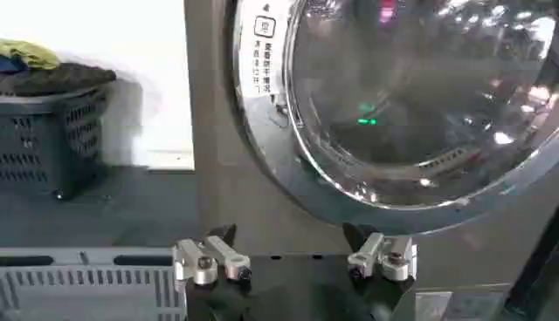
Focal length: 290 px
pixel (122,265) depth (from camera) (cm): 48
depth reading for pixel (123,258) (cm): 48
